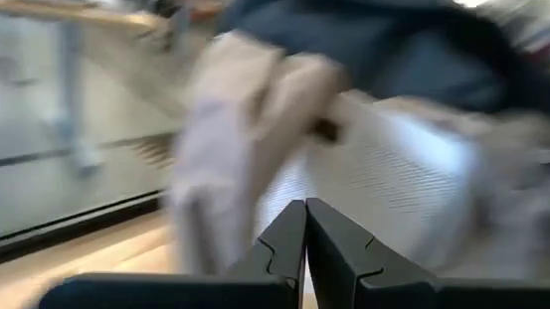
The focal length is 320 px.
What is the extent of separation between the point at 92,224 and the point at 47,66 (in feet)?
10.929

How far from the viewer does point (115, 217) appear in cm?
36.6

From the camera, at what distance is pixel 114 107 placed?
2.573m

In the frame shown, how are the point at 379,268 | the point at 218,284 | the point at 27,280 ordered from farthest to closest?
1. the point at 27,280
2. the point at 379,268
3. the point at 218,284

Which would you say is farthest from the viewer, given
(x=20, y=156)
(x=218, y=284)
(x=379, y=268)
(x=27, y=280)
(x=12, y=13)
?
(x=20, y=156)

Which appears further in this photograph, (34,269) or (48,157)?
(48,157)

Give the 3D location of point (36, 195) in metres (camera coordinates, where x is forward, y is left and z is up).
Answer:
(1.498, 1.132, -0.193)

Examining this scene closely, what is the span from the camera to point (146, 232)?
1.204 feet

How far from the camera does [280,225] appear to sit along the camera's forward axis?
82 millimetres

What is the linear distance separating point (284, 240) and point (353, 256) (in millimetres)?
16

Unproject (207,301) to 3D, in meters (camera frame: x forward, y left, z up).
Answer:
(0.034, 0.007, -0.016)

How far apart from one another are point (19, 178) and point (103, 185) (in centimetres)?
38.6

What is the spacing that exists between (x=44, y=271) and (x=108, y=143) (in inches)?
78.21

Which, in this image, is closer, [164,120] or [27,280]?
[27,280]

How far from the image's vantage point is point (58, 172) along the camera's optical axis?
169.2 centimetres

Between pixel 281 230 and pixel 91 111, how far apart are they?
2717 millimetres

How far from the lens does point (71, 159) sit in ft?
5.963

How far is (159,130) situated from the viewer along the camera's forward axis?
7.970 ft

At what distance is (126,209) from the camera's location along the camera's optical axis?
37.5 centimetres

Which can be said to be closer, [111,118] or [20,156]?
[20,156]

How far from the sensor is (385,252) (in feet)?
0.222

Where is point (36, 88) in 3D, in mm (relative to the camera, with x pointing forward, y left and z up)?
(2516, 1899, 522)

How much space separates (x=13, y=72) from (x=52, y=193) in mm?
1840
